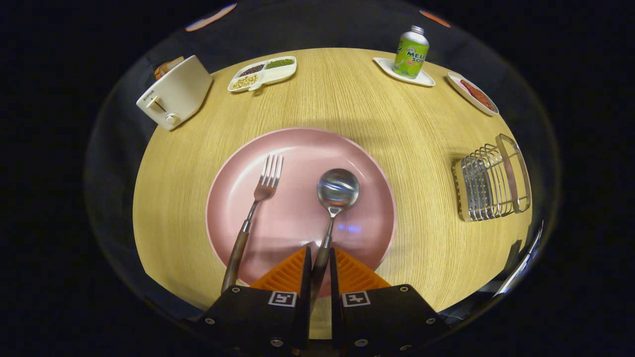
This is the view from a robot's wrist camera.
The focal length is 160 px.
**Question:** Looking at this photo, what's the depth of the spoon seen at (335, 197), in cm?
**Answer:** About 16.3 cm.

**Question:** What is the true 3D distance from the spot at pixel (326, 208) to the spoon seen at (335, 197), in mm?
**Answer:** About 16 mm.

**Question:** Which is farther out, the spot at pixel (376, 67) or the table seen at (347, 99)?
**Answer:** The spot at pixel (376, 67).

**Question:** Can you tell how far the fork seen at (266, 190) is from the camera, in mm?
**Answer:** About 189 mm.

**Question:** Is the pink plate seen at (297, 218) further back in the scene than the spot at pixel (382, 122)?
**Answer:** No.

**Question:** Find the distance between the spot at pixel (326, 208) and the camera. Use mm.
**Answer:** About 168 mm.

